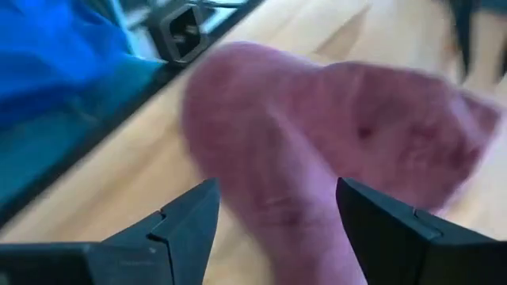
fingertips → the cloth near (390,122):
5.1 inches.
